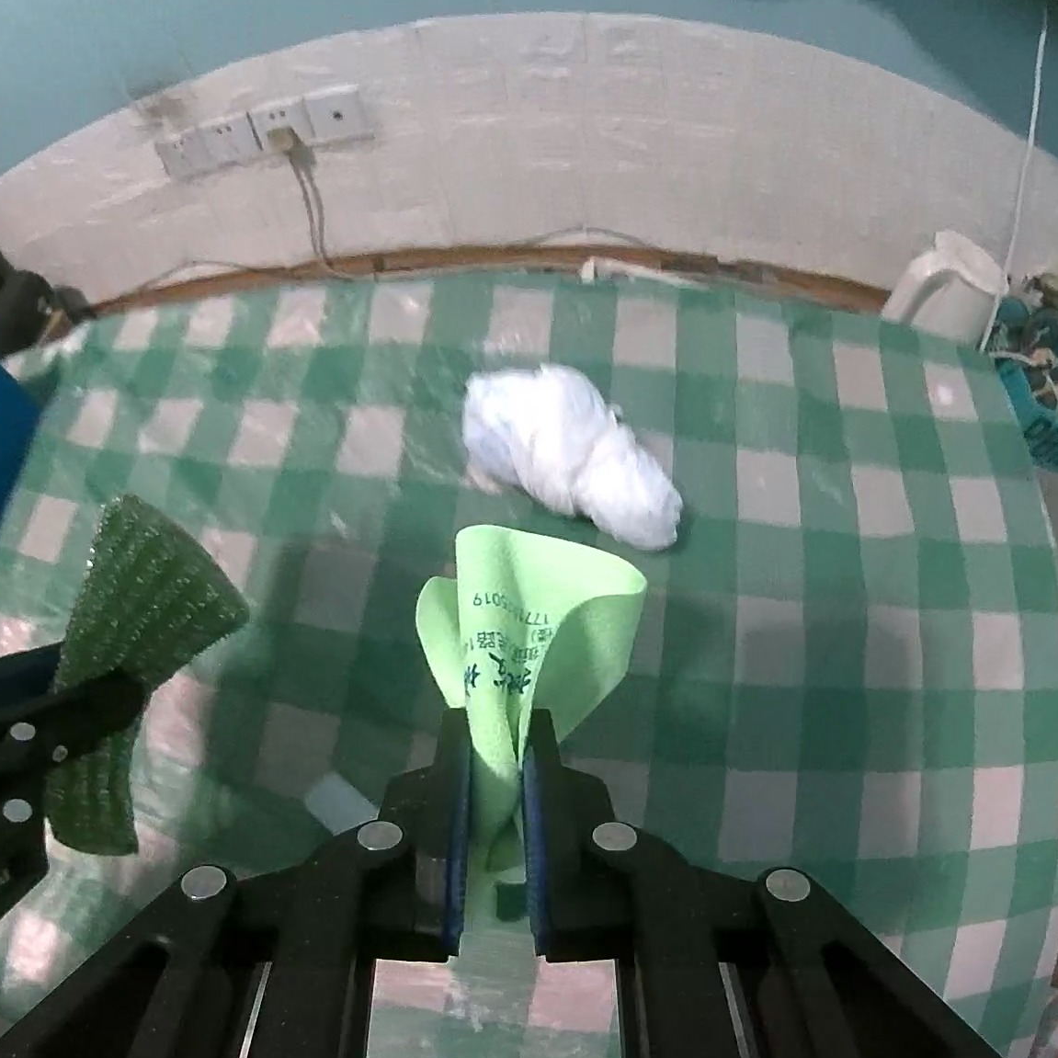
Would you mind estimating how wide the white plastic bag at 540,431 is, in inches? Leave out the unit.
1.8
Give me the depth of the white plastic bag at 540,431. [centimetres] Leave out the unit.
20.1
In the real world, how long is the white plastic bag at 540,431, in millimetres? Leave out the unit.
93
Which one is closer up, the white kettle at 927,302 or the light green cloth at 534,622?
light green cloth
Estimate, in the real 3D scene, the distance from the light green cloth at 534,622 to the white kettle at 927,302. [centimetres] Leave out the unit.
73.2
